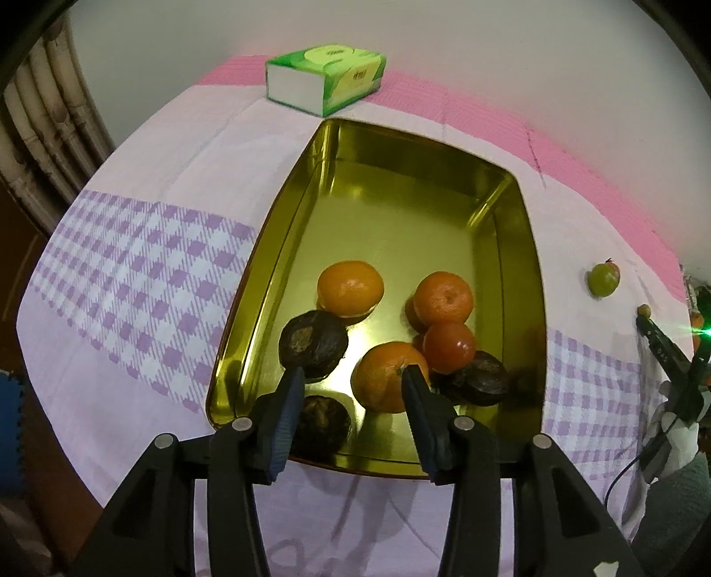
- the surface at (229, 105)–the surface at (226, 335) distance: 322 millimetres
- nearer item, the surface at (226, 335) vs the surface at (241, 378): the surface at (226, 335)
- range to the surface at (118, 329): 148 millimetres
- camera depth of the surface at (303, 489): 132 millimetres
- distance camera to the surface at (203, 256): 177 millimetres
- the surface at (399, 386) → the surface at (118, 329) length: 201 millimetres
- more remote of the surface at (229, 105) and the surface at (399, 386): the surface at (229, 105)
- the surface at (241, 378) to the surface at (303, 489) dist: 77 millimetres
